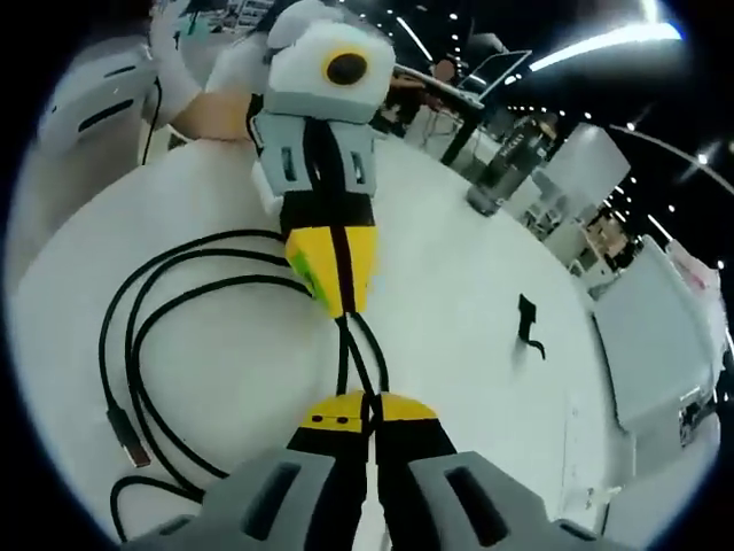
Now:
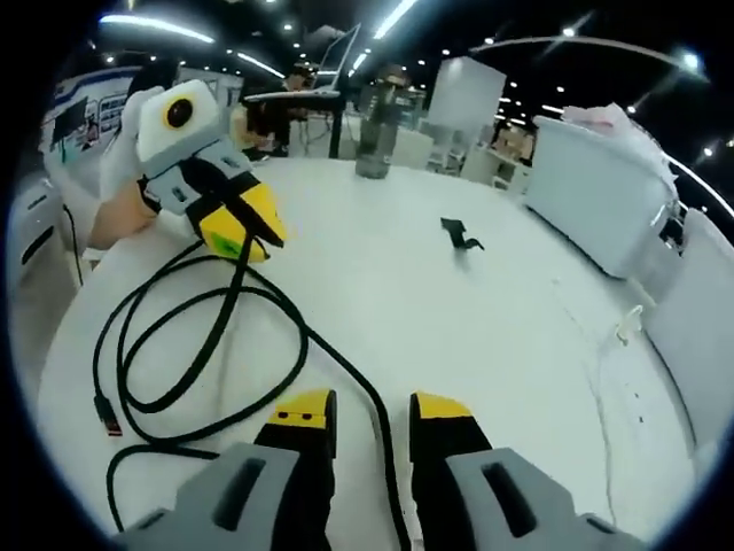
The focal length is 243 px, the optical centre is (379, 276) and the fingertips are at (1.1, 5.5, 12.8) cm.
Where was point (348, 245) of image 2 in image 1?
[428, 282]
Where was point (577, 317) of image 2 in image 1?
[569, 457]
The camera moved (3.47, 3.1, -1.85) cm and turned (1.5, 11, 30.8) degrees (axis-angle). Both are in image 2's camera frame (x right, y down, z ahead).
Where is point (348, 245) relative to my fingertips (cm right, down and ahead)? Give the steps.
Same point in image 1: (428, 282)
Lens distortion: small
Without the rotation = (428, 282) rotated by (-1.5, -11, -30.8) degrees = (381, 275)
Parallax in x = 381 - 348 = 33 px
Pixels from centre = 381 - 379 = 2 px
Depth = (focal length * move right - pixels from centre * move ahead) / parallax = (243 * 3.47 - 2 * (-1.85)) / 33 = (843.21 - (-3.7)) / 33 = 846.91 / 33 = 25.7 cm
Right of the camera = (x - centre x) * depth / focal length = (348 - 379) * 25.7 / 243 = -3.3 cm
Down from the camera = (y - centre y) * depth / focal length = (245 - 276) * 25.7 / 243 = -3.3 cm
From the fingertips = (right, down, depth) - fingertips = (-3.3, -3.3, 25.7) - (1.1, 5.5, 12.8) = (-4.4, -8.8, 12.9) cm
Between the fingers? no
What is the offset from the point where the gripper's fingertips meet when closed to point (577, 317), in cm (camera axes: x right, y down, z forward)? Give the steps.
Same point in image 1: (569, 457)
Lens distortion: too large to triangulate
Depth by eye ~ 22.4 cm
Right of the camera ~ 24.6 cm
Down from the camera ~ 5.1 cm
From the fingertips = (right, down, depth) - fingertips = (24.6, 5.1, 22.4) - (1.1, 5.5, 12.8) = (23.5, -0.4, 9.6) cm
Between the fingers? no
